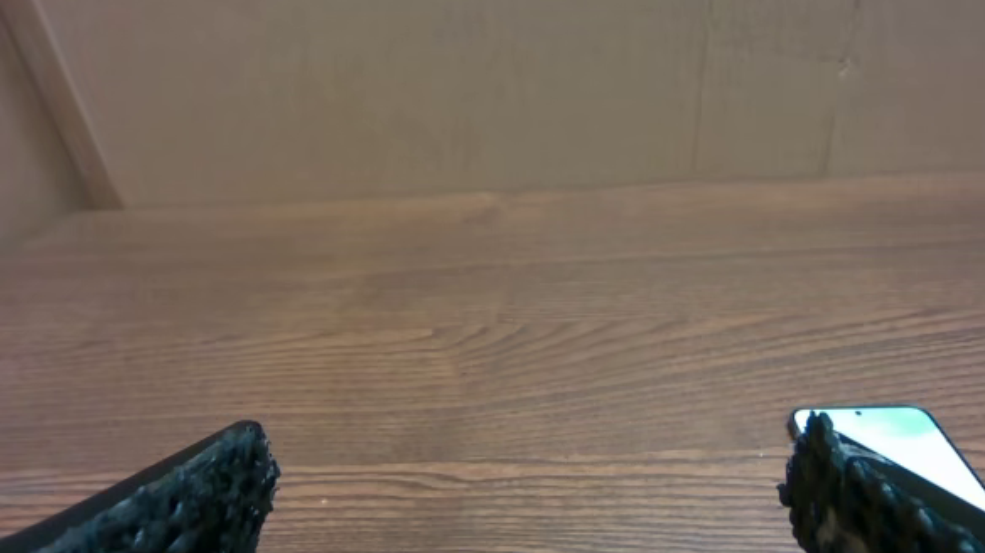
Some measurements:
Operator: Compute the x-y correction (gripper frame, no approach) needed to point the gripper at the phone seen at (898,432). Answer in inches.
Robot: right 7.5 inches, then down 5.4 inches
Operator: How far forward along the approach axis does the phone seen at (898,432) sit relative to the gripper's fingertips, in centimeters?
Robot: 14.9 centimeters
